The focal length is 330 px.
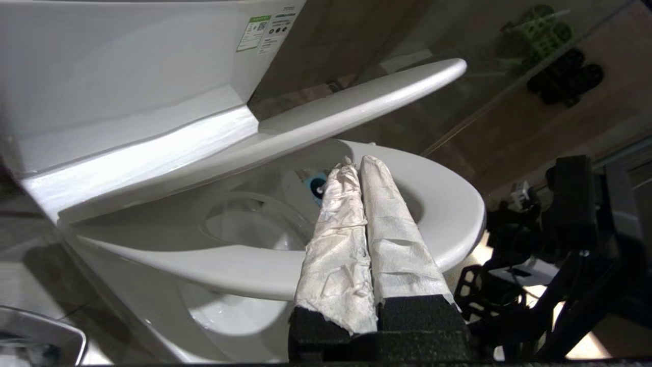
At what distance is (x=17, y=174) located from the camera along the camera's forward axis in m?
0.444

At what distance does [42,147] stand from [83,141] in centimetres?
5.0

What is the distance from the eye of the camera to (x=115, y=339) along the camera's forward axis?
74.8 cm

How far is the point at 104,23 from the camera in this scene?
322 mm

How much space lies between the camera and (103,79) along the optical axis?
15.10 inches

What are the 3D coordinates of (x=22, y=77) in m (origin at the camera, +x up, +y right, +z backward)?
(0.109, -0.295, -0.315)

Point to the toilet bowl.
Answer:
[245, 224]

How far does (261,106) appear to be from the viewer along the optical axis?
4.083 feet

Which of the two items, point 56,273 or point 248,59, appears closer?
point 248,59

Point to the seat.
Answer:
(449, 204)

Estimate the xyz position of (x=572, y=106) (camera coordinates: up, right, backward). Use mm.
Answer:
(340, 983, -1324)

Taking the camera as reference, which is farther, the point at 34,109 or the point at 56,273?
the point at 56,273

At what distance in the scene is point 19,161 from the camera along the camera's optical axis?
1.370 feet

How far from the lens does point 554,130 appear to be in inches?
55.21

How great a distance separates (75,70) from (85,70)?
0.033 ft

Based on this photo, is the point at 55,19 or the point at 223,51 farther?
the point at 223,51

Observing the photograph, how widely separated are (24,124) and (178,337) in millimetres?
321

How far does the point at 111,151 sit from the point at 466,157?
155.0 centimetres

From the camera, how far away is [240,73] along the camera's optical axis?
576mm
